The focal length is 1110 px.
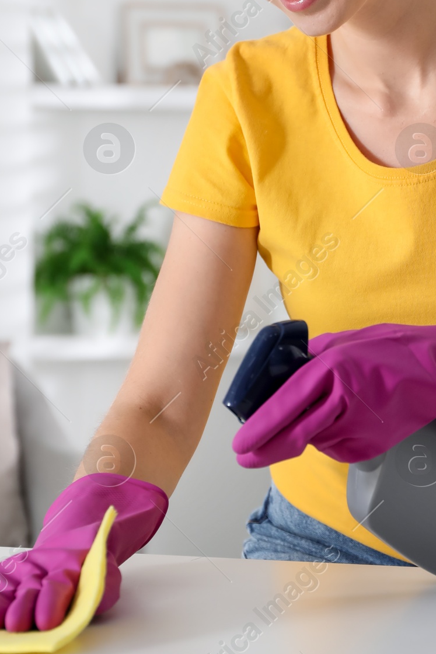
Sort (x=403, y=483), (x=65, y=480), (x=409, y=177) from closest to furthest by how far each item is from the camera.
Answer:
(x=403, y=483) → (x=409, y=177) → (x=65, y=480)

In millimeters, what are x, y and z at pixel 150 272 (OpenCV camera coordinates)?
(-160, -131, 2663)

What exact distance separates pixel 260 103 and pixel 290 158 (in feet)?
0.24

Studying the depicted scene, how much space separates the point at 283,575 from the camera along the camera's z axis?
886mm

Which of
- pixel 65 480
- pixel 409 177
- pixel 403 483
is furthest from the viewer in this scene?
pixel 65 480

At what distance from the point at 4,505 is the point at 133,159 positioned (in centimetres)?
92

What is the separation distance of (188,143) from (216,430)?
0.96 m

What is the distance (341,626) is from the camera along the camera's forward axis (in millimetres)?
754

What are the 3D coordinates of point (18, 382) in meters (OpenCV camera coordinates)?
(-0.45, 0.12, 2.52)

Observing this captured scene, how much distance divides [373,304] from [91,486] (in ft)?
1.08

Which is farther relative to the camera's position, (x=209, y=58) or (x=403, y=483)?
(x=209, y=58)

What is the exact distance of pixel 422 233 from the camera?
1.04 metres

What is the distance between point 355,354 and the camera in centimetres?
78

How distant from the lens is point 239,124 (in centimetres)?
113

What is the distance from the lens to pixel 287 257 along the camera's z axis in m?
1.11

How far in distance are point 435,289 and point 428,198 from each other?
9cm

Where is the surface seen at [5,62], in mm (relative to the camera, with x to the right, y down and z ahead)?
(-507, -632, 2670)

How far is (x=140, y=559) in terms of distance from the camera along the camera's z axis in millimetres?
947

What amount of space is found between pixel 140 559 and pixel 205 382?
207 mm

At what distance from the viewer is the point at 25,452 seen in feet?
8.08

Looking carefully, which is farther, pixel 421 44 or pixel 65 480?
pixel 65 480

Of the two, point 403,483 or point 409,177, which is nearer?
point 403,483

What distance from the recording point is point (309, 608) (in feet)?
2.62
